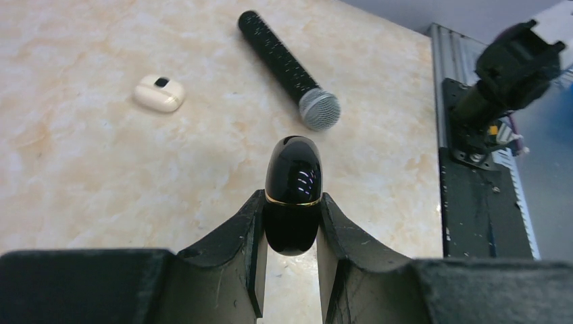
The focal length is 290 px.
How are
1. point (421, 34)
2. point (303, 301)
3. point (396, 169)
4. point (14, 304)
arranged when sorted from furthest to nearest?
point (421, 34)
point (396, 169)
point (303, 301)
point (14, 304)

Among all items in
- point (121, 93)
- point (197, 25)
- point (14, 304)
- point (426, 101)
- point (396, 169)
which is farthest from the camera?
point (426, 101)

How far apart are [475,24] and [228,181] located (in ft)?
2.223

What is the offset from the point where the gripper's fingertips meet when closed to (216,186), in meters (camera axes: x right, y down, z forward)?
(-0.080, 0.007, 0.163)

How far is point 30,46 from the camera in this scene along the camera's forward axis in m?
0.353

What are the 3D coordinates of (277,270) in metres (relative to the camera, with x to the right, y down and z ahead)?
(-0.013, 0.104, 0.280)

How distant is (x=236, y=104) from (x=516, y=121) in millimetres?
502

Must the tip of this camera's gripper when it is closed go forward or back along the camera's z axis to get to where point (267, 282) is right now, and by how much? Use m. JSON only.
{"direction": "forward", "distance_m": 0.122}

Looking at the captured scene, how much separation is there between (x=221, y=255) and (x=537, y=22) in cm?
47.6

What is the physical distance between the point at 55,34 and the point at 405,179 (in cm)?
49.2

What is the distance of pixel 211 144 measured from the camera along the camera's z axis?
0.340 m

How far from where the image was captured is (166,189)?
0.972 ft

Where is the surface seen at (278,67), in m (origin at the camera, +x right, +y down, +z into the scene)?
(-0.017, -0.131, 0.403)

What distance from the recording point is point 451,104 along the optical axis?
19.44 inches

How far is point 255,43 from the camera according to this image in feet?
1.407

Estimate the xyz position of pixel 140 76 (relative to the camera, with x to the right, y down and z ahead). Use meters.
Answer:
(-0.192, -0.109, 0.369)

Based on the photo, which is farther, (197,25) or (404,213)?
(197,25)

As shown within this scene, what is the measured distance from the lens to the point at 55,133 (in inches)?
11.75

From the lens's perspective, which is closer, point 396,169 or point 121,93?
point 121,93

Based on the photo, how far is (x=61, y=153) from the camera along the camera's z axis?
289 mm

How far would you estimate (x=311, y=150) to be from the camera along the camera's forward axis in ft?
0.400

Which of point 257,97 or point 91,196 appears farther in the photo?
point 257,97

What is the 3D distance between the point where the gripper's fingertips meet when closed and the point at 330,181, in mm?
210

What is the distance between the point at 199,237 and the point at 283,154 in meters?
0.197

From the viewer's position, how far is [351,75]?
0.483m

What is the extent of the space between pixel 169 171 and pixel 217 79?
15.6 centimetres

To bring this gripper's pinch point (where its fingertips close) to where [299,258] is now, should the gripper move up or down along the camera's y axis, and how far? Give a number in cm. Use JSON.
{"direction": "down", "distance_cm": 7.7}
